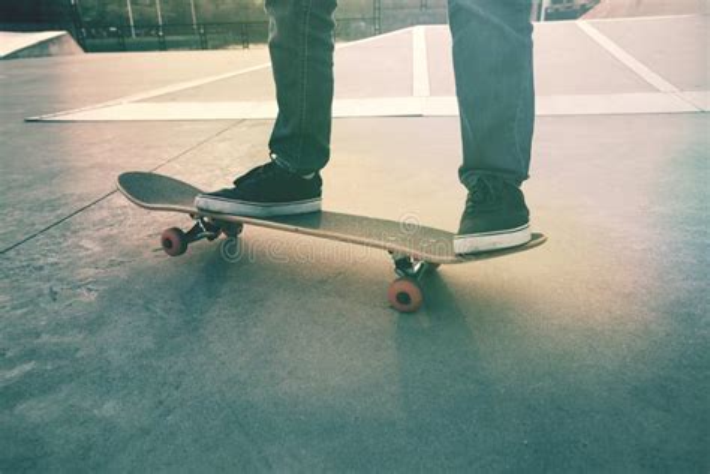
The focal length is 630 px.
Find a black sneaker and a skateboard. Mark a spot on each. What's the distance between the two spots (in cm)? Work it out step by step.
Black sneaker: at (265, 194), depth ≈ 120.6 cm
Skateboard: at (321, 225), depth ≈ 114.6 cm
Gap in the image plane ≈ 12.4 cm
Depth gap = 120.6 - 114.6 = 6.0 cm
Total distance = sqrt(gap in the image plane^2 + depth gap^2) = sqrt(12.4^2 + 6.0^2) = 13.8 cm
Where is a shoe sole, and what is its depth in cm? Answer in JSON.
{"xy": [256, 207], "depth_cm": 120.6}
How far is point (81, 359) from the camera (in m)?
0.937
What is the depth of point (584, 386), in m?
0.865
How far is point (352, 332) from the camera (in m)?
0.992
